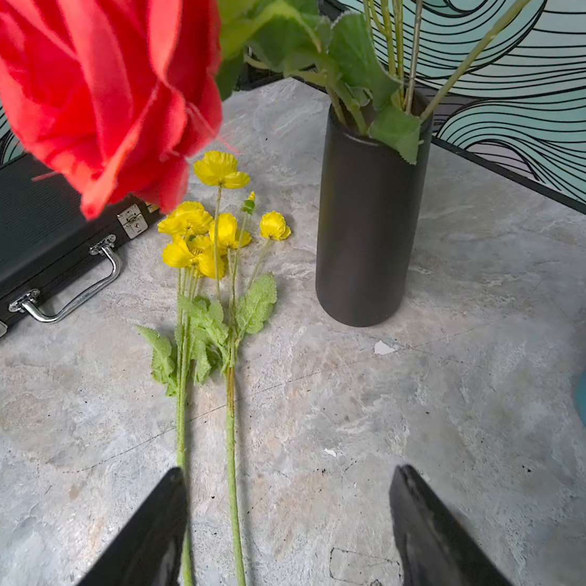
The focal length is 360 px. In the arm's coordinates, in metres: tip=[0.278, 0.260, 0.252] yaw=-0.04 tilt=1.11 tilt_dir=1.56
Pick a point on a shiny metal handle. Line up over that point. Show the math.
Shiny metal handle: pixel (28, 302)
Going straight down, the gripper lands at: (301, 543)
Error right in the picture: about -0.314 m
Error up in the picture: about 0.214 m
Picture right, in the arm's axes = (cos(yaw), sin(yaw)) = (cos(-0.04), sin(-0.04)) = (0.999, -0.040)
Picture up, in the arm's axes = (-sin(yaw), cos(yaw)) = (0.040, 0.999)
Move = error right * picture right + error up * picture up = -0.314 * (0.999, -0.040) + 0.214 * (0.040, 0.999) = (-0.305, 0.226) m
New position = tip + move = (0.278, 0.260) + (-0.305, 0.226) = (-0.027, 0.486) m
Length of the move = sqrt((-0.305)^2 + 0.226^2) = 0.380 m
Lined up to begin with (within 0.02 m)? 0.380 >= 0.02, so no
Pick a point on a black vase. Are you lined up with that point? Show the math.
Black vase: pixel (373, 185)
Going straight down, the gripper lands at: (301, 543)
Error right in the picture: about 0.059 m
Error up in the picture: about 0.191 m
Picture right, in the arm's axes = (cos(yaw), sin(yaw)) = (cos(-0.04), sin(-0.04)) = (0.999, -0.040)
Picture up, in the arm's axes = (-sin(yaw), cos(yaw)) = (0.040, 0.999)
Move = error right * picture right + error up * picture up = 0.059 * (0.999, -0.040) + 0.191 * (0.040, 0.999) = (0.067, 0.188) m
New position = tip + move = (0.278, 0.260) + (0.067, 0.188) = (0.345, 0.448) m
Length of the move = sqrt(0.067^2 + 0.188^2) = 0.200 m
Lined up (within 0.02 m)? 0.200 >= 0.02, so no
